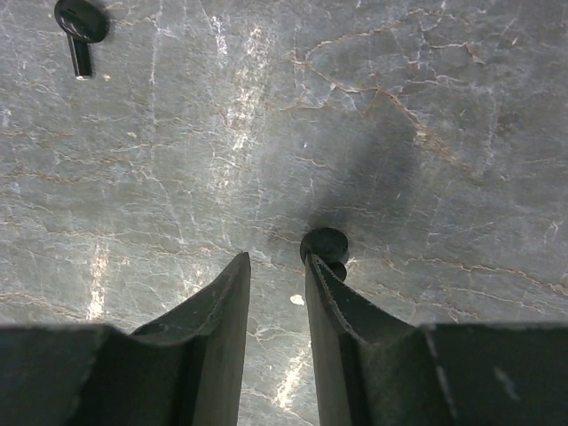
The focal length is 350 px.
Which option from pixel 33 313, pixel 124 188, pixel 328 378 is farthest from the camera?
pixel 33 313

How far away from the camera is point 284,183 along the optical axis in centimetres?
15.2

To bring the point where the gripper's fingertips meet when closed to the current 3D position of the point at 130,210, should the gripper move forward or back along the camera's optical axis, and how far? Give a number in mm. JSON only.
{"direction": "forward", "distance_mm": 30}

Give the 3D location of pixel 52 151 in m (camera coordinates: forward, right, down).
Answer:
(0.176, -0.118, -0.032)

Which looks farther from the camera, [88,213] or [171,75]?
[88,213]

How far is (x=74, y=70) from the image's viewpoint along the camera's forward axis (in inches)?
5.94

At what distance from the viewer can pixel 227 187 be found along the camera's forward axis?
159 mm

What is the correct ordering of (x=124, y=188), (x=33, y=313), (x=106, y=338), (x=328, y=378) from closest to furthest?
(x=106, y=338)
(x=328, y=378)
(x=124, y=188)
(x=33, y=313)

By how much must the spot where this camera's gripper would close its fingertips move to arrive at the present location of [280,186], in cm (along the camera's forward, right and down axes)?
(0.4, 0.1, -3.3)

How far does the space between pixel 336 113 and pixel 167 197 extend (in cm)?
9.0

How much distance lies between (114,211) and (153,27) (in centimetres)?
9.3

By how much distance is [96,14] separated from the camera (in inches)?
5.45

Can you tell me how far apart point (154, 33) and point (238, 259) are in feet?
0.322

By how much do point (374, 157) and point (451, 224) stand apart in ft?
0.137

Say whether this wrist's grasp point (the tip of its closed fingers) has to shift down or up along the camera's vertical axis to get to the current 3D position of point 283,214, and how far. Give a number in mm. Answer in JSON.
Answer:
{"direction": "up", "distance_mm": 20}

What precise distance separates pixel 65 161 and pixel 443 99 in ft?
0.585

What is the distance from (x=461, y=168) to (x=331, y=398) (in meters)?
0.098

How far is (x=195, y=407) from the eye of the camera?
2.43 inches

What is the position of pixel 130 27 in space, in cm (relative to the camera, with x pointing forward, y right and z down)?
(14.2, -6.3, -7.7)

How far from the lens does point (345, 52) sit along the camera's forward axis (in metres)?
0.126

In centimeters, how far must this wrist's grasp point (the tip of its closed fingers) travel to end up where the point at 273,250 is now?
1.8

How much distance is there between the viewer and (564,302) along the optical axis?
0.465 ft

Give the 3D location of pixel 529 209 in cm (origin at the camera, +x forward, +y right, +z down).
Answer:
(13.1, 9.5, -0.2)

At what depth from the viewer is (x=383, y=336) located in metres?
0.068

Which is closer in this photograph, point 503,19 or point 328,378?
point 328,378

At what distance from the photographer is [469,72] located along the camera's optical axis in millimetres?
119
